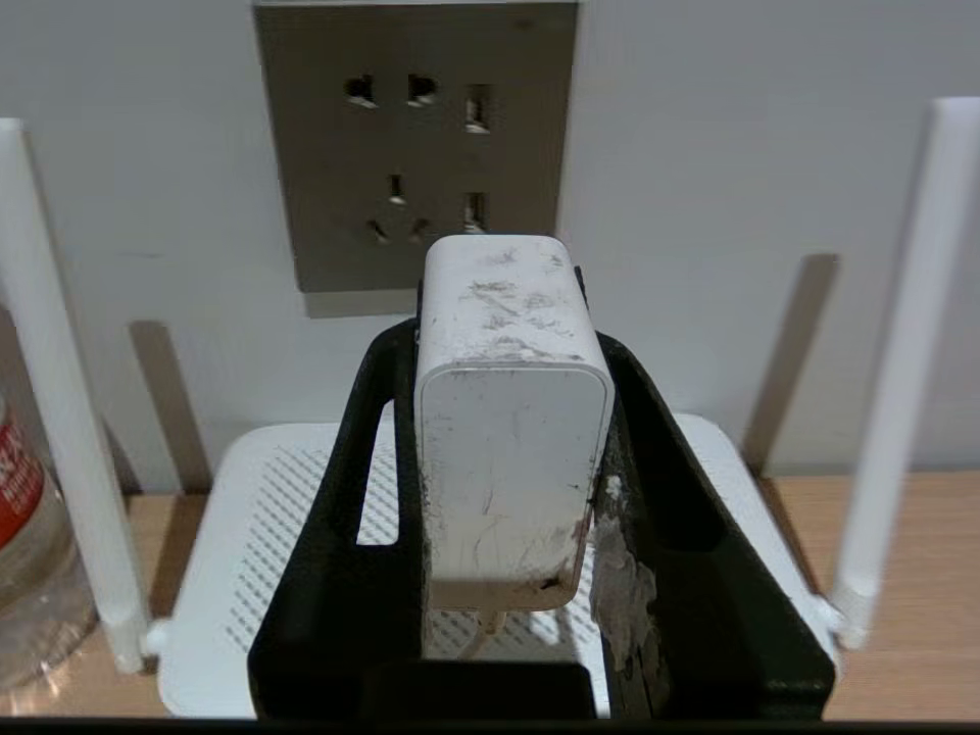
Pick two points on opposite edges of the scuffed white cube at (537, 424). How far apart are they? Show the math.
Actual size ~ 2.9 cm
Edges: (414, 424), (610, 424)
Size in the image = 610 - 414 = 196 px
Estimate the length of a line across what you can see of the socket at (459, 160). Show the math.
Actual size ~ 8.8 cm
Edges: (276, 162), (563, 159)
Size in the image = sqrt((563 - 276)**2 + (162 - 159)**2) = 287 px
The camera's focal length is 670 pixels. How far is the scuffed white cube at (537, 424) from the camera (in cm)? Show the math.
Depth = focal length * actual size / size in the image = 670 * 2.9 / 196 = 9.9 cm
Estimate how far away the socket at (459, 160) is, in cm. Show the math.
Depth = focal length * actual size / size in the image = 670 * 8.8 / 287 = 20.5 cm
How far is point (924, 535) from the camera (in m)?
0.273
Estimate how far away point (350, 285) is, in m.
0.232
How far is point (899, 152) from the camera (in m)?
0.215
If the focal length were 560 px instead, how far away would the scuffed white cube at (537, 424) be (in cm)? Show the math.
Depth = focal length * actual size / size in the image = 560 * 2.9 / 196 = 8.3 cm
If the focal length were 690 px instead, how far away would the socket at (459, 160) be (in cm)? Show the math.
Depth = focal length * actual size / size in the image = 690 * 8.8 / 287 = 21.2 cm
